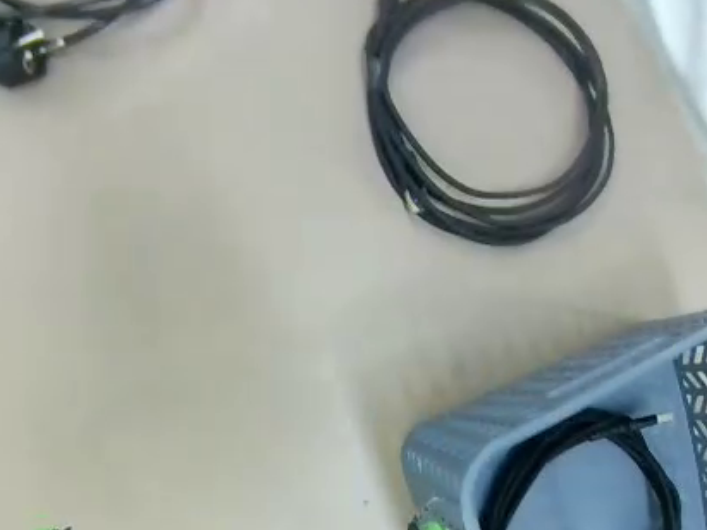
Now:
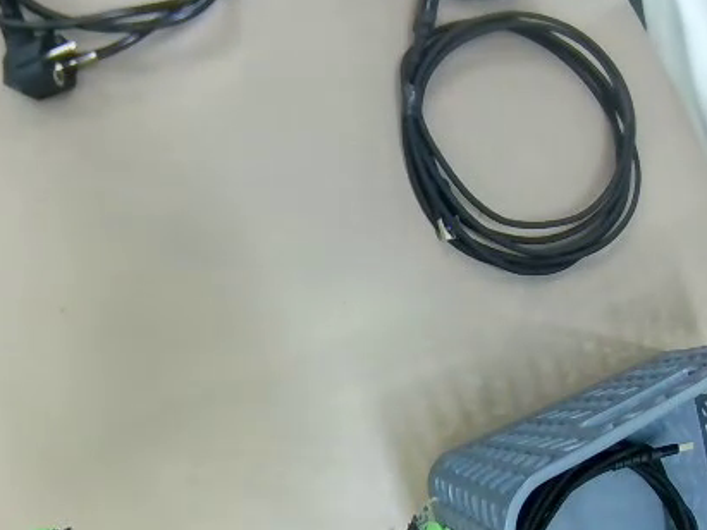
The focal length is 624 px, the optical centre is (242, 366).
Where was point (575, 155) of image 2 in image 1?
[547, 125]
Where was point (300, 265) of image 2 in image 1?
[268, 241]
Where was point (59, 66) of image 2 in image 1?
[28, 54]
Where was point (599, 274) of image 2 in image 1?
[573, 244]
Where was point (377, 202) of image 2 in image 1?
[344, 176]
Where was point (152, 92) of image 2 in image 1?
[120, 76]
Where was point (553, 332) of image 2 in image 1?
[526, 303]
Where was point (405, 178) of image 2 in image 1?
[372, 152]
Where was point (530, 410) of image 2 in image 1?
[504, 381]
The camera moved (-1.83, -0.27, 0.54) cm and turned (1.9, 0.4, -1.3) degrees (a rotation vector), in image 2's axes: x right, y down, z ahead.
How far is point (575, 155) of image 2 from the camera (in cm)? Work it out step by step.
In image 1: (547, 125)
Lens distortion: too large to triangulate
Depth ≈ 34.0 cm
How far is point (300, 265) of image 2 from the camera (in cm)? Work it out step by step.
In image 1: (268, 241)
Lens distortion: small
With the camera's turn undone = (268, 241) rotated by (-1.9, -0.4, 1.3) degrees = (266, 263)
Shift in x = 266 − 300 = -34 px
Pixels from centre = 266 − 242 = 24 px
Depth = (focal length × move right − pixels from centre × move ahead) / shift = (624 × (-1.83) − 24 × 0.54) / (-34) = (-1141.92 − 12.96) / (-34) = -1154.88 / (-34) = 34.0 cm
